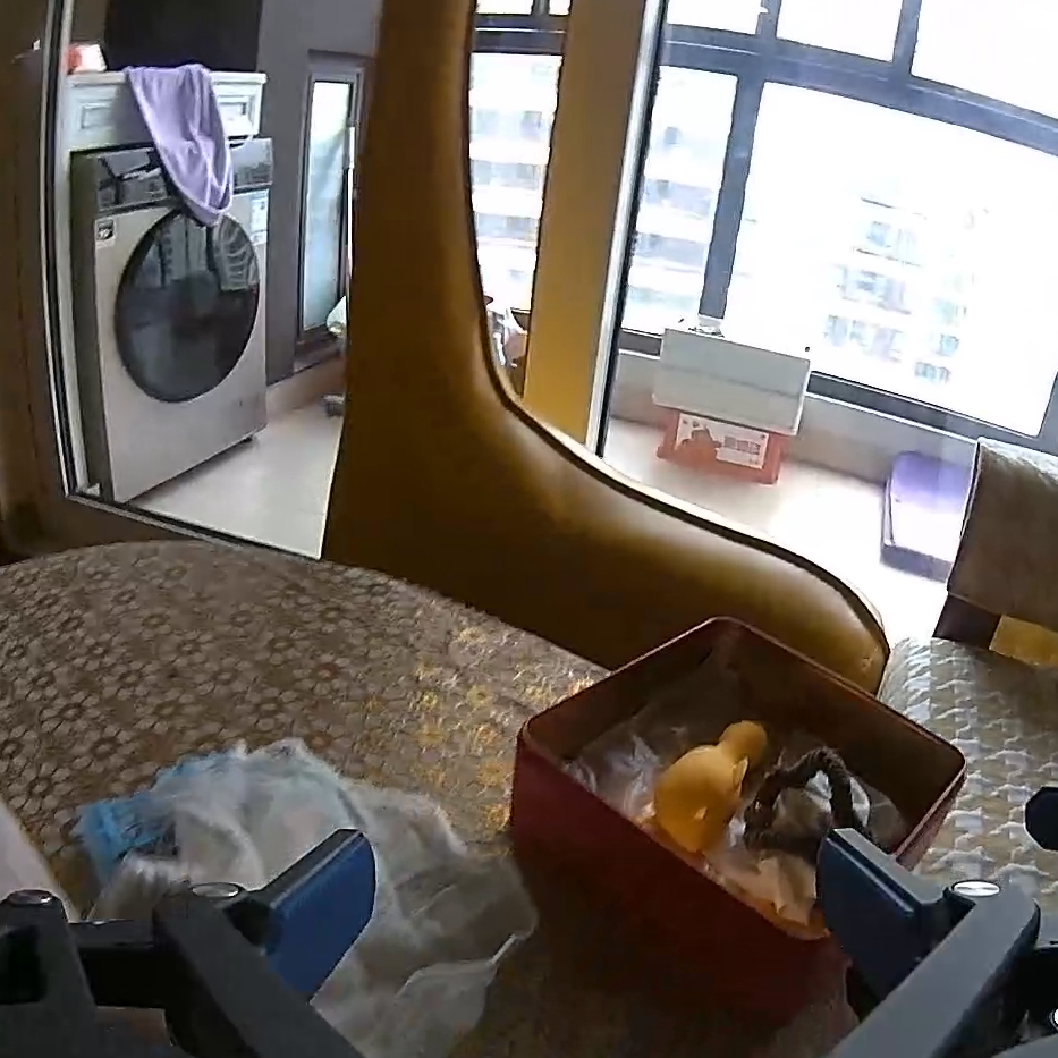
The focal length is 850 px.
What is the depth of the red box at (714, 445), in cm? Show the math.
Real span ≈ 34.1 cm
Endpoints: (662, 434), (782, 461)
Span in the image = √((782 − 662)² + (461 − 434)²) = 123 px
Distance = focal length × real span / span in the image = 850 × 34.1 / 123 = 235.7 cm
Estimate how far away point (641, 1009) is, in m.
0.352
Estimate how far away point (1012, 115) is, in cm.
181.6
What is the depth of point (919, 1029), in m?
0.064
